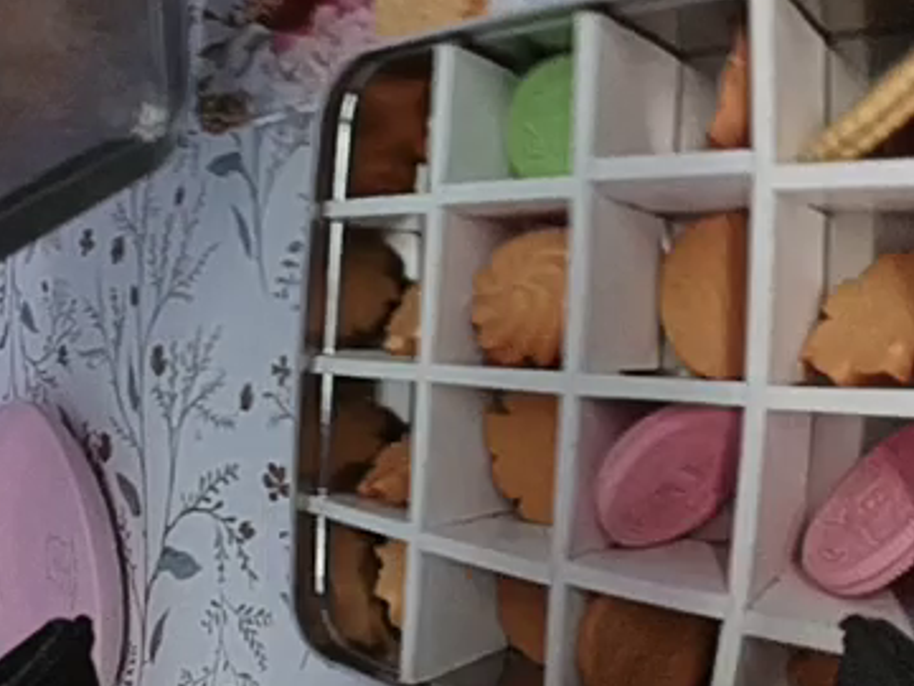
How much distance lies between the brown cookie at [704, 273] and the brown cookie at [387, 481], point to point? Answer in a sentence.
Measured in 3D, the distance from the brown cookie at [704, 273] to the brown cookie at [387, 481] is 11.5 cm.
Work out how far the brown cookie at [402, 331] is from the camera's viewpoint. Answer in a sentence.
From the lens, the brown cookie at [402, 331] is about 25.1 cm away.
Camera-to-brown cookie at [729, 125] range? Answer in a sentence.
The distance from the camera to the brown cookie at [729, 125] is 18.9 cm.
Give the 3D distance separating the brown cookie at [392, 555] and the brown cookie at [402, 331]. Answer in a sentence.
The actual distance between the brown cookie at [392, 555] and the brown cookie at [402, 331] is close to 6.6 cm.
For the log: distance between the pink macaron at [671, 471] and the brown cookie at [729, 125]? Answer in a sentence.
The direct distance between the pink macaron at [671, 471] and the brown cookie at [729, 125] works out to 8.0 cm.
